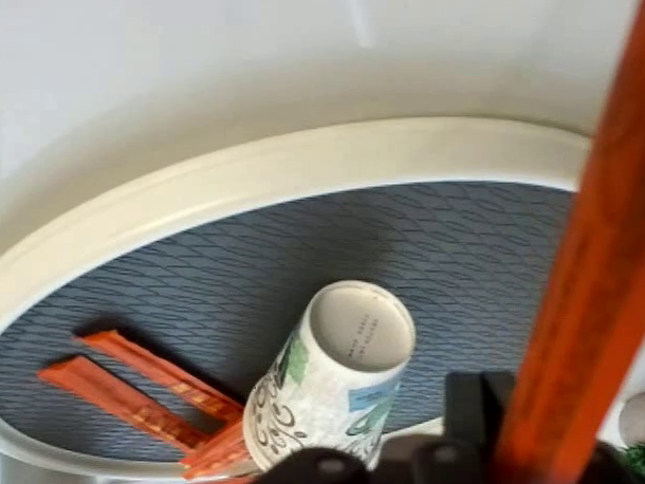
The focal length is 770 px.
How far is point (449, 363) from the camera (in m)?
0.58
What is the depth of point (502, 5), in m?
0.29
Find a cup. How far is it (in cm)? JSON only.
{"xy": [320, 399], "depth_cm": 41.5}
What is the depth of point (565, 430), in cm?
11.1
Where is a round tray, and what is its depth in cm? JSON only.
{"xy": [415, 204], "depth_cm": 36.2}
